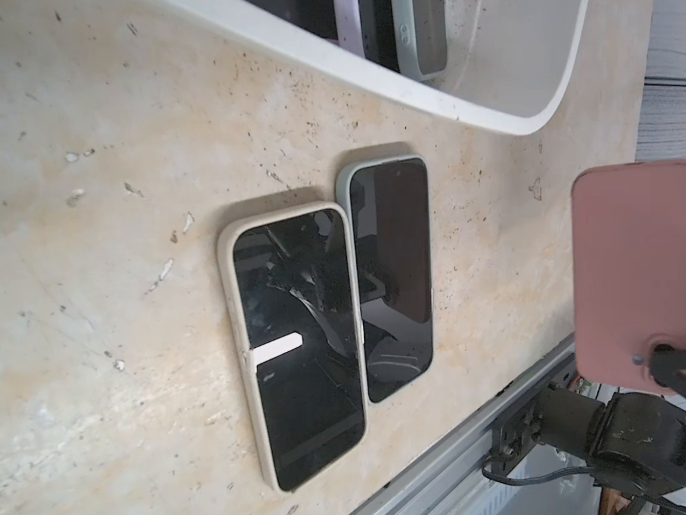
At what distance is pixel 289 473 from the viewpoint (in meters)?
0.246

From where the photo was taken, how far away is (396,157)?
27.4 centimetres

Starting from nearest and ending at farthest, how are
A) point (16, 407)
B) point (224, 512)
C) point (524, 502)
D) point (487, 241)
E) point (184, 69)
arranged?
point (16, 407), point (184, 69), point (224, 512), point (487, 241), point (524, 502)

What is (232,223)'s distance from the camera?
212 millimetres

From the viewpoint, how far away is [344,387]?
0.267 metres

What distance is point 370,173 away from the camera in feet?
0.860

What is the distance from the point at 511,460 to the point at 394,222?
0.298 meters

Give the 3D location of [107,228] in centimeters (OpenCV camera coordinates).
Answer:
(-9.2, -1.0, 18.2)

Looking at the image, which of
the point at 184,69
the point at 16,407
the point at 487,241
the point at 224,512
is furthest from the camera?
the point at 487,241

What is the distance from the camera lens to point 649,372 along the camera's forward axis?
284mm

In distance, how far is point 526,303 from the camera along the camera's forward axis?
0.439m

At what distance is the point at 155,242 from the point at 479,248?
0.260 metres

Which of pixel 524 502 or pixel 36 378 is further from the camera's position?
pixel 524 502

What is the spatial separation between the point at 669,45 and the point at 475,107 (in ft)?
1.840

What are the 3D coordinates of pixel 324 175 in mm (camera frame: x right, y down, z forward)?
(-9, -41, 251)

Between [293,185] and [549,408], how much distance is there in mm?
381

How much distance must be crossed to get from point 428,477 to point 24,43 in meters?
0.359

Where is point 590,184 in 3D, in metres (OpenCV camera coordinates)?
(0.160, -0.043, 0.281)

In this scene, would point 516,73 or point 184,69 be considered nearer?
point 184,69

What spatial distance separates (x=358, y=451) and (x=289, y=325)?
11.9 centimetres

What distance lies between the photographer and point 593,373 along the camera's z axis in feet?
1.014

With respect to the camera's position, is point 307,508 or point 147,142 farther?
point 307,508

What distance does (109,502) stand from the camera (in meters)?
0.193
